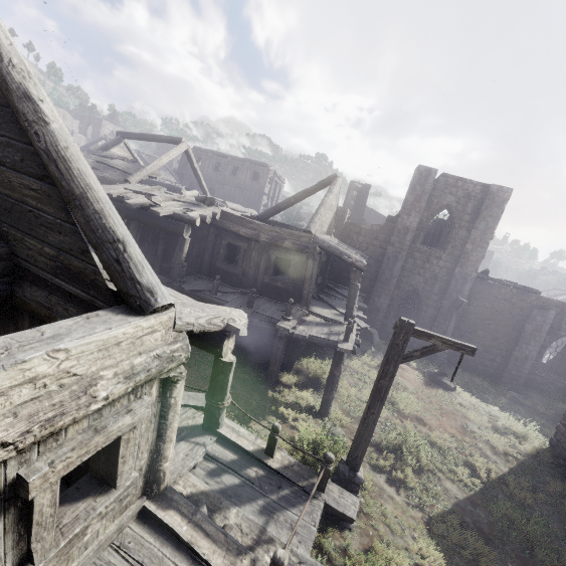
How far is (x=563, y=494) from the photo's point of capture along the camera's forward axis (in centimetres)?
1087

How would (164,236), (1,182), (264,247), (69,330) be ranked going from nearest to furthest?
(69,330), (1,182), (264,247), (164,236)

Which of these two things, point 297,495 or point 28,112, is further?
point 297,495

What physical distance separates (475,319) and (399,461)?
627 inches

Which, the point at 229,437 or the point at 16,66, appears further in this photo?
the point at 229,437

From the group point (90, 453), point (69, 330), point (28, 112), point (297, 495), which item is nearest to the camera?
point (69, 330)

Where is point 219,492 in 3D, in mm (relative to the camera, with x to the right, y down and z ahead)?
(-1094, 3613, 5417)

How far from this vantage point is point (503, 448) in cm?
1264

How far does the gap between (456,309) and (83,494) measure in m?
21.8

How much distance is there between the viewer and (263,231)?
14.0m

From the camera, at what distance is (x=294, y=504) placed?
5.59 m

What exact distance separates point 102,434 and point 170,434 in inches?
56.5

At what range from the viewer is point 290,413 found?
10227 millimetres

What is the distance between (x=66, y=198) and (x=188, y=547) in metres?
4.71

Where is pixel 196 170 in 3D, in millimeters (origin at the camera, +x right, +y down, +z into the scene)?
(-5531, -7159, 20635)

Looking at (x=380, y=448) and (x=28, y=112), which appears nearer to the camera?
(x=28, y=112)

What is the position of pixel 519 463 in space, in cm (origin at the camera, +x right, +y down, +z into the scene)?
(878, 674, 1197)

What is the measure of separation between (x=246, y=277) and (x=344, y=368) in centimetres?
674

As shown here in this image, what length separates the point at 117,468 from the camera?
356 cm

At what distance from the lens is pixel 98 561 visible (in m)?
3.72

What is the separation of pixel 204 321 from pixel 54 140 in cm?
275

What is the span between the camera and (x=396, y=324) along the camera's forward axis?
21.5 ft

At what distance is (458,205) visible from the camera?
72.2 ft
